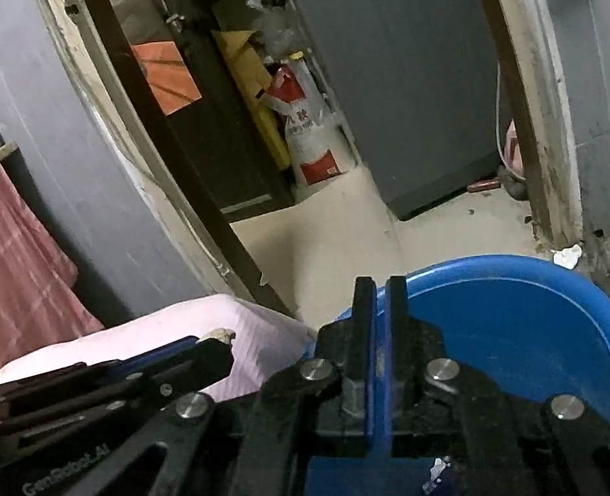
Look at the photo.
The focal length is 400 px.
Quick sanity check: pixel [365, 347] more than 5 cm out from the camera? Answer yes or no. yes
Pixel [396, 133] is how far from the camera? About 97.9 cm from the camera.
Between pixel [128, 384] and pixel [347, 169], what's closest to the camera? The nearer one is pixel [128, 384].
From the camera, how far is pixel [37, 196]? 68.0 cm, roughly.
Is the camera more than 51 cm away from pixel [521, 276]? Answer yes or no. no
Work out how far pixel [434, 475] is from the camera's viewpoint. 42.3 cm.
